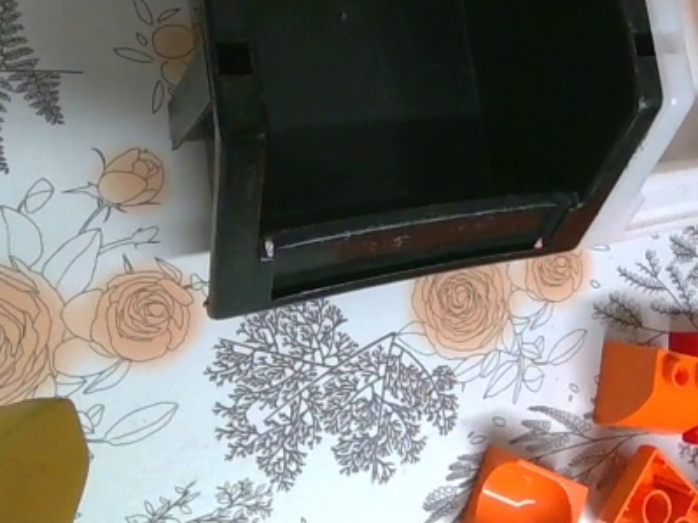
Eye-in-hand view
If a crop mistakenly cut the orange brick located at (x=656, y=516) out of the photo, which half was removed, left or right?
right
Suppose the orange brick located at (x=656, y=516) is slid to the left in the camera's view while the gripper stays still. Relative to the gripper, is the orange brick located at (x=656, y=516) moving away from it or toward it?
toward it
